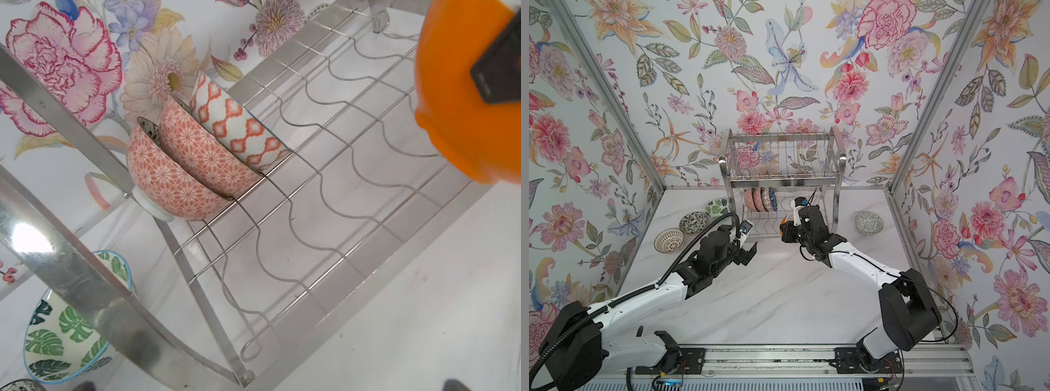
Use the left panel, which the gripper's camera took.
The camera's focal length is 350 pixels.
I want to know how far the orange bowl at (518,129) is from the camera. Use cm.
12.0 centimeters
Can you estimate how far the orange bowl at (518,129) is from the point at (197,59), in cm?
45.3 centimeters
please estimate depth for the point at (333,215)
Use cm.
33.8 centimeters
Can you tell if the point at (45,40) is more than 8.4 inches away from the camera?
yes
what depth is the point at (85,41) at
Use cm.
43.4 centimeters
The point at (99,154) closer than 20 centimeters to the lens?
no
